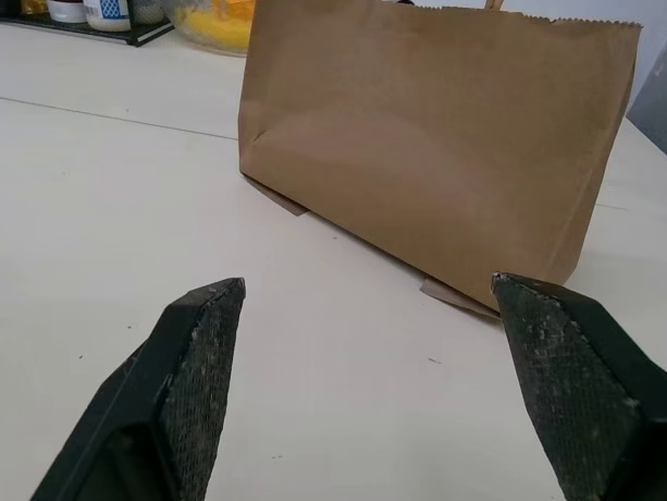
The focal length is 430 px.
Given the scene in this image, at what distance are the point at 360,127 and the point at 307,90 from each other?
0.04 metres

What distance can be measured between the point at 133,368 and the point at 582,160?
7.66 inches

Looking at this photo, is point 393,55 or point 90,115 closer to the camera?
point 393,55

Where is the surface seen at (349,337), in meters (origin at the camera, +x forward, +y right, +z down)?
(0.201, 0.008, 0.040)

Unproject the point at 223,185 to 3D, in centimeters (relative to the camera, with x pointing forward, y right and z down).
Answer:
(29.9, -7.7, -4.5)

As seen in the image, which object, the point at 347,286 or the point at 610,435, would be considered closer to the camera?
the point at 610,435

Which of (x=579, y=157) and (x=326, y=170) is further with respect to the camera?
(x=326, y=170)

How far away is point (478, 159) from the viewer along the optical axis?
0.21 metres

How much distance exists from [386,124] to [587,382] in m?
0.19

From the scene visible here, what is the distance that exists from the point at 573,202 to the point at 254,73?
0.20m

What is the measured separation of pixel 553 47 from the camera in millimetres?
181

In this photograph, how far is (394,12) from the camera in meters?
0.22

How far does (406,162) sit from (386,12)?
7.9cm

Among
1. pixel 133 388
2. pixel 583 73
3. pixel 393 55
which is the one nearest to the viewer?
pixel 133 388

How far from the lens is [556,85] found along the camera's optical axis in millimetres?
185

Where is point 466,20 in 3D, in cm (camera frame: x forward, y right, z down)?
(19.9, 6.2, -10.7)

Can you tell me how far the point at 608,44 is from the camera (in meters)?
0.17

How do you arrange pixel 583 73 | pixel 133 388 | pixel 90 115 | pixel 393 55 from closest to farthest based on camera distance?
pixel 133 388 → pixel 583 73 → pixel 393 55 → pixel 90 115

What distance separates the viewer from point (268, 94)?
276 mm

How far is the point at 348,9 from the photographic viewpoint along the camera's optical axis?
0.774 ft

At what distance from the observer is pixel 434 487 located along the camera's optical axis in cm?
12.2

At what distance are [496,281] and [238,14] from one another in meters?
0.55

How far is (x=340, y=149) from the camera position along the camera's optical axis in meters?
0.25
